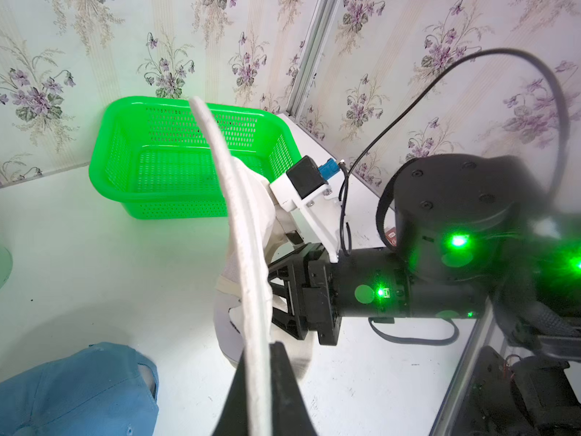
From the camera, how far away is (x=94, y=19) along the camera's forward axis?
36.3 centimetres

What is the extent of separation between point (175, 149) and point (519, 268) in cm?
58.7

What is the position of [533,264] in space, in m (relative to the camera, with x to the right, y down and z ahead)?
(0.139, 0.025, 0.157)

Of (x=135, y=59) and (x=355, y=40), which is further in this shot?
(x=355, y=40)

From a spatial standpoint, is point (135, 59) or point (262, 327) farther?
point (135, 59)

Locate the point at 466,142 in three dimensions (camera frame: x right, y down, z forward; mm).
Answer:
(408, -167, 618)

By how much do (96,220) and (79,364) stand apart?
0.854 ft

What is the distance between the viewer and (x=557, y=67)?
496mm

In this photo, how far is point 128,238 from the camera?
0.397 metres

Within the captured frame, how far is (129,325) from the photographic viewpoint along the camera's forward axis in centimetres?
32.9

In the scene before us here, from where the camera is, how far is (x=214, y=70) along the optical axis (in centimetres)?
57.2

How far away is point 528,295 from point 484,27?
23.46 inches

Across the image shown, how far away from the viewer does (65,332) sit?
298 mm

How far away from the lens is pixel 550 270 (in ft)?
0.511

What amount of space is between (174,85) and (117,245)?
352 mm

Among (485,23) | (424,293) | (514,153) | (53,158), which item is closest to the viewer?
(424,293)

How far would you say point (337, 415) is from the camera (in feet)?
1.177

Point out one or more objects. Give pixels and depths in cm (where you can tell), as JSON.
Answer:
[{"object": "brim", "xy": [246, 242]}, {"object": "basket", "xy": [103, 144], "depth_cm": 37.7}]
